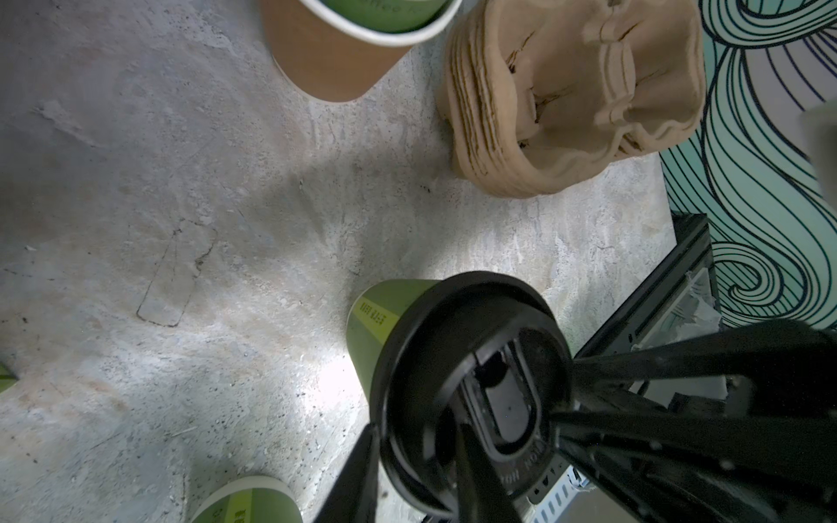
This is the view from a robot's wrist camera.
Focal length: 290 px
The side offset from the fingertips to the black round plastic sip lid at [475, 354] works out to 2.0cm right.
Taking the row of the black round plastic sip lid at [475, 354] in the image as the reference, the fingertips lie below it.
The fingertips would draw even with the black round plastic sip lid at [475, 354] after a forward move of 0.8cm.
